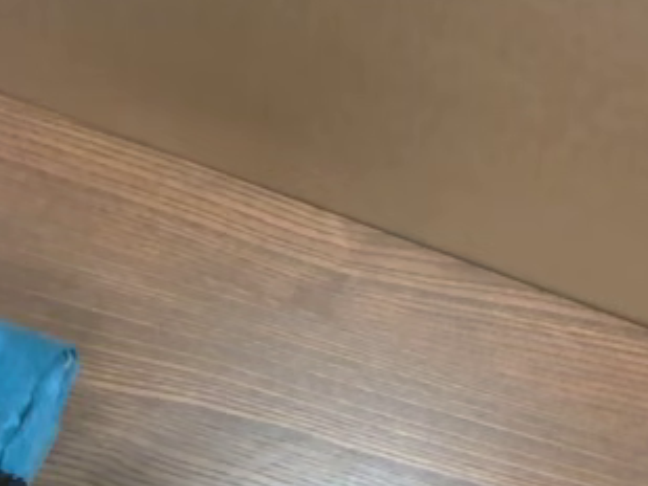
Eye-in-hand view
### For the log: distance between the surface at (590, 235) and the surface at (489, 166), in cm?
9.8 centimetres

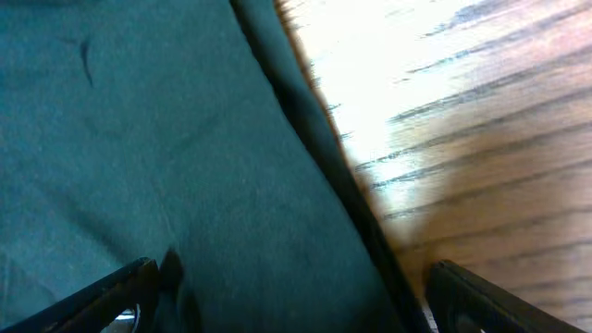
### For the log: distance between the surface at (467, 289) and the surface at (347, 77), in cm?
7.2 centimetres

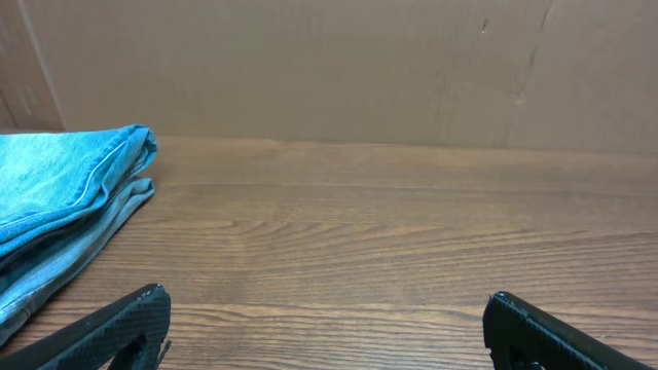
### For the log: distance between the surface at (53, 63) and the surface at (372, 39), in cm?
52.2 centimetres

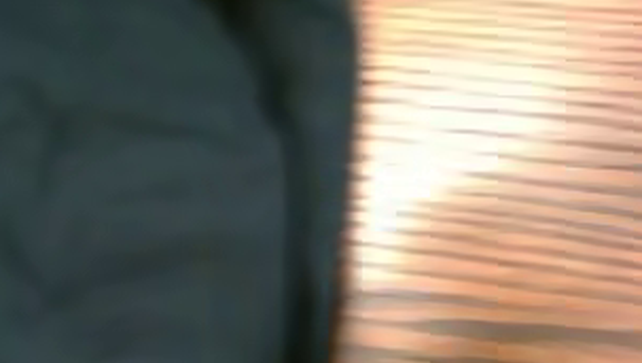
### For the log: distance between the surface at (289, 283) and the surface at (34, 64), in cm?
9.4 centimetres

